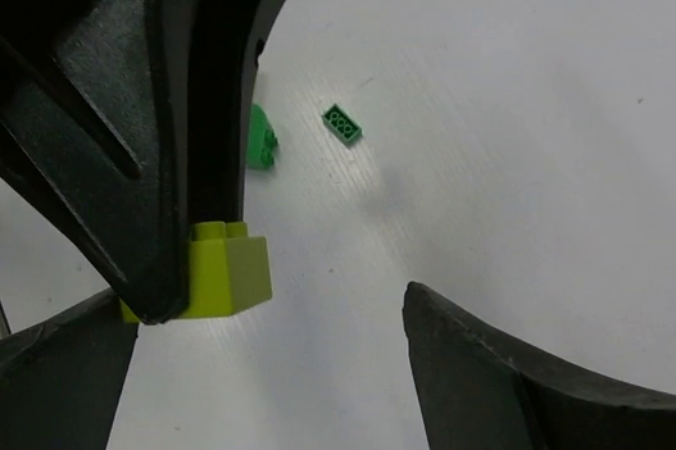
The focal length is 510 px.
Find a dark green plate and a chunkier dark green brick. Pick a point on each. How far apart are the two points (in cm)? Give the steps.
Dark green plate: pixel (340, 122), depth ≈ 41.3 cm
Chunkier dark green brick: pixel (264, 142), depth ≈ 40.5 cm
Gap across the image ≈ 6.4 cm
Depth gap = 41.3 − 40.5 = 0.8 cm
Distance = √(gap across the image² + depth gap²) = √(6.4² + 0.8²) = 6.4 cm
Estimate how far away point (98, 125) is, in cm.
12.0
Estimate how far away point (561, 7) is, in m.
0.40
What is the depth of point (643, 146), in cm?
37.4
